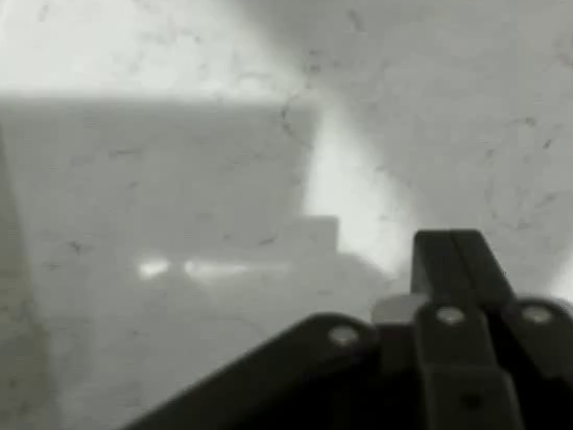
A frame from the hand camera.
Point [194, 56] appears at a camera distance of 22 centimetres.
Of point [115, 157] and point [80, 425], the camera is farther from point [80, 425].
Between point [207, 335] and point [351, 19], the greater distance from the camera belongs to point [207, 335].
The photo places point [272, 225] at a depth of 25 centimetres.
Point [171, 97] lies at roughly 22 centimetres from the camera.
